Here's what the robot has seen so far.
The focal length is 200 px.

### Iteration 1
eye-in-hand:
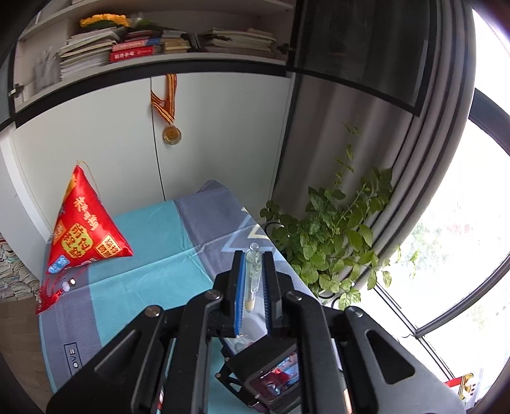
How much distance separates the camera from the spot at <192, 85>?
The spot at <192, 85> sits about 0.486 m away.

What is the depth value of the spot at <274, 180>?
Roughly 0.976 m.

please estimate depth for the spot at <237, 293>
Roughly 0.082 m from the viewpoint.


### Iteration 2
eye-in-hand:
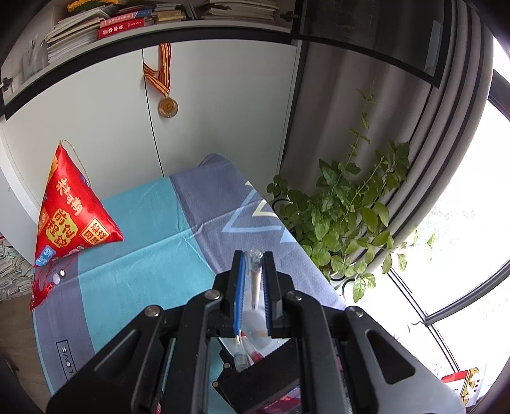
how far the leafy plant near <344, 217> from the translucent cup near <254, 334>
0.419 m

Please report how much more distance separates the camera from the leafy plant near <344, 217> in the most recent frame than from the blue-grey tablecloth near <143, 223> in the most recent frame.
Roughly 0.193 m farther from the camera.

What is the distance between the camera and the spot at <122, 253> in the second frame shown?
The spot at <122, 253> in the second frame shown sits about 0.280 m away.


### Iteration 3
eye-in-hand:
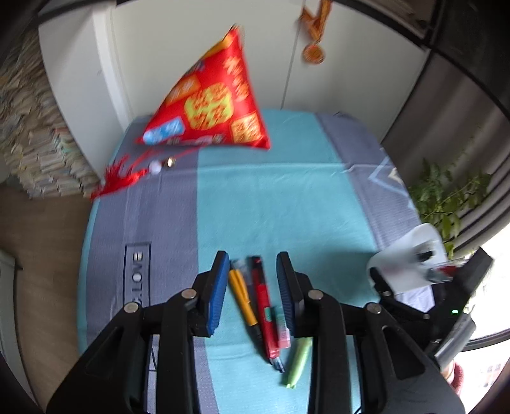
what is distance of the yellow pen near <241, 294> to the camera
It's 0.197 m away.

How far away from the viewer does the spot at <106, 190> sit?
About 0.245 m from the camera.

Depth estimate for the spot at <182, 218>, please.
That's 0.242 m.

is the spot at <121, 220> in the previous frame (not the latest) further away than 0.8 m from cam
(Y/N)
N

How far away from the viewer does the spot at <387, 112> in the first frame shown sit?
Somewhere near 0.465 m.

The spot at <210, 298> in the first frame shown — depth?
The spot at <210, 298> in the first frame shown sits about 0.076 m away.

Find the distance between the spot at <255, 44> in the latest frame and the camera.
The spot at <255, 44> in the latest frame sits about 0.392 m away.

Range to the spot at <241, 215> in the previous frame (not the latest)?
About 0.364 m from the camera.

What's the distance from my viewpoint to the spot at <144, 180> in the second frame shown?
The spot at <144, 180> in the second frame shown sits about 0.594 m away.

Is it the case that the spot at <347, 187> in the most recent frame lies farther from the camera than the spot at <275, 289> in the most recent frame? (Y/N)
Y

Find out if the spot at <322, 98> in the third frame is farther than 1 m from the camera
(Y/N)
N

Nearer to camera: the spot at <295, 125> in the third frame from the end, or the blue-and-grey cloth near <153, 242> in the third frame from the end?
Looks like the blue-and-grey cloth near <153, 242> in the third frame from the end.

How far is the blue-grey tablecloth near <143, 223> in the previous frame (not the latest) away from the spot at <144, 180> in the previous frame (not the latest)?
It's about 0.338 m.

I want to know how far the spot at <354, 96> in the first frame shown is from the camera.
The depth is 0.531 m.

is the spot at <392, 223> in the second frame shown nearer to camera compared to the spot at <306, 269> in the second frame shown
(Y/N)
N

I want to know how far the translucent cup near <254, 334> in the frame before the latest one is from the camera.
It's 0.226 m away.

